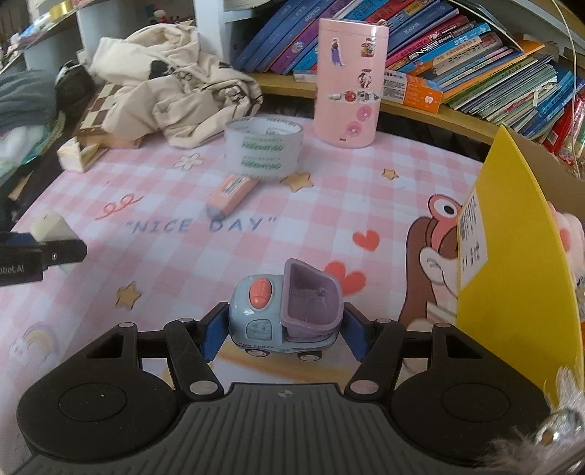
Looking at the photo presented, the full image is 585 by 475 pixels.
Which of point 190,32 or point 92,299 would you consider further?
point 190,32

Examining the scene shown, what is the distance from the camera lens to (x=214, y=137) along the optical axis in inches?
13.98

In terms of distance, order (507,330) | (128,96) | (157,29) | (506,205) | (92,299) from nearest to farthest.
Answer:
(507,330)
(506,205)
(92,299)
(128,96)
(157,29)

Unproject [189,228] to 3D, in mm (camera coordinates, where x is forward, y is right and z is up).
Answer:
(249, -88, 15)

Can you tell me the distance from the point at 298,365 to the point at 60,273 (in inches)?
9.97

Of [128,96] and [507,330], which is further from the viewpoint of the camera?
[128,96]

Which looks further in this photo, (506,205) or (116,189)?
(116,189)

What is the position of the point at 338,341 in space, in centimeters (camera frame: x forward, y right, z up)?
(17.9, 3.8, -6.8)

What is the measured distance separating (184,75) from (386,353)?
16.09 inches

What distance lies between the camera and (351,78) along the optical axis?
258 mm

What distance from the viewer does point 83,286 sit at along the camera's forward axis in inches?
8.15

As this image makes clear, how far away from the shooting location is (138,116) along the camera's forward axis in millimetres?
310

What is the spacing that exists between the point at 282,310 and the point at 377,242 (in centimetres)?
15.5

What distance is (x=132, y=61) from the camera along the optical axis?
0.28 metres

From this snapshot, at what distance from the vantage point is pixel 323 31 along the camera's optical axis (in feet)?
0.77

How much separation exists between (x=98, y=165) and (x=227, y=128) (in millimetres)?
244

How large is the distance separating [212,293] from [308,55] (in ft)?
1.34

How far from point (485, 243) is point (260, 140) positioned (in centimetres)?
21.3

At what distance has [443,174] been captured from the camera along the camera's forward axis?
0.30 m

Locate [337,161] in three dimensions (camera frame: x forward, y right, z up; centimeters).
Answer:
(31.2, 6.5, 9.9)

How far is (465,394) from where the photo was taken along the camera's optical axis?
47 millimetres

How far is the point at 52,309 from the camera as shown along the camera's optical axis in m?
0.19

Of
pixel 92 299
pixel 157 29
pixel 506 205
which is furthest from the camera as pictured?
pixel 157 29
